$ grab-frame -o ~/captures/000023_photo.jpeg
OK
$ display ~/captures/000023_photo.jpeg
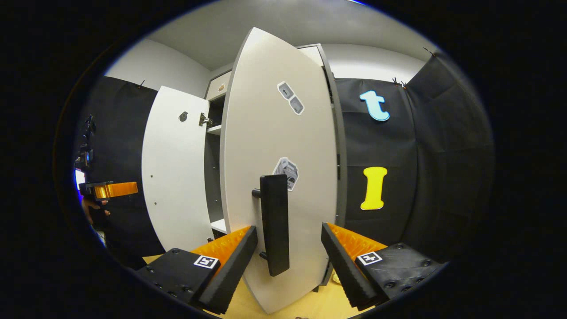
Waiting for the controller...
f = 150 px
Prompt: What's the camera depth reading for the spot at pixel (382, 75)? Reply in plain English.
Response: Approximately 30.9 in.

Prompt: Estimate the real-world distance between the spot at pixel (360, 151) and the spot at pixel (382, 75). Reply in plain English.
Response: They're about 36.0 in apart.

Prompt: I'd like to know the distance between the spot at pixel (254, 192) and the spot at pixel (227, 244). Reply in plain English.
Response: Around 2.7 in.

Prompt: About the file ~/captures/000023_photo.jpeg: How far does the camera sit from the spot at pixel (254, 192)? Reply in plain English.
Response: About 5.6 in.

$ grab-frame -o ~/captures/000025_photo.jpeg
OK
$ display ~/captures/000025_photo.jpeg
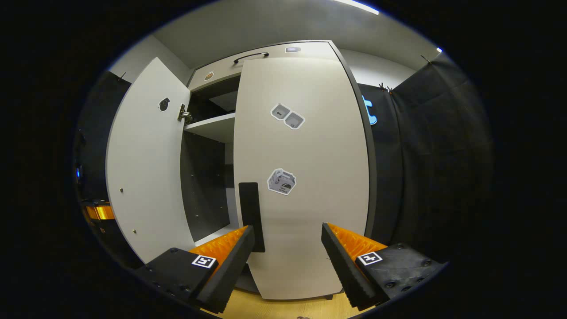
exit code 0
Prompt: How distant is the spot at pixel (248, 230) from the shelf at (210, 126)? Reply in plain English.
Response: Estimated: 15.3 in.

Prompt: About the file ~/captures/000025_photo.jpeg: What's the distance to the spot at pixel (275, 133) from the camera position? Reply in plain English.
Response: I'd estimate 9.6 in.

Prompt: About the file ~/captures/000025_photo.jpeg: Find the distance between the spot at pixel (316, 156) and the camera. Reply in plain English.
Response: 9.3 in, roughly.

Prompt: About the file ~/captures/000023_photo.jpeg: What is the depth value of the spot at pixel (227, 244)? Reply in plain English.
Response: It's about 3.7 in away.

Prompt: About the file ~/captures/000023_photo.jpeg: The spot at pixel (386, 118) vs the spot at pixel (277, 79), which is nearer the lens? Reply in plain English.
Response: The spot at pixel (277, 79), I think.

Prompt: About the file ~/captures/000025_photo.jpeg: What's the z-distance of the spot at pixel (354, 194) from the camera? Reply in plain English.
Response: It's 9.0 in away.

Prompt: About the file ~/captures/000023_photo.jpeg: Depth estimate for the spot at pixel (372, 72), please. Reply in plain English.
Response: It's about 32.3 in away.

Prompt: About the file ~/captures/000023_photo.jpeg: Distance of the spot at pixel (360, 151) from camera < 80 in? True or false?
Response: True

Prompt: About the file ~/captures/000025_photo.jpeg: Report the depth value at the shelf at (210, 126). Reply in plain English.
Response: It's roughly 15.4 in from the lens.

